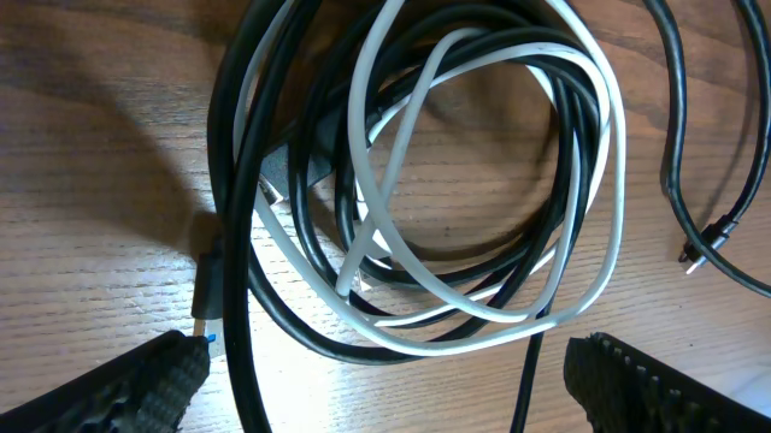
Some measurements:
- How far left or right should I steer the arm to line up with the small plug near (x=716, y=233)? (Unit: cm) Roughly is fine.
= 16 right
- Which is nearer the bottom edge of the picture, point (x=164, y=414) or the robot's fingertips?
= point (x=164, y=414)
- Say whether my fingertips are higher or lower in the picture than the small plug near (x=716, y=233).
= lower
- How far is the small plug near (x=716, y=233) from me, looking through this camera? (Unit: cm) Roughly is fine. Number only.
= 18
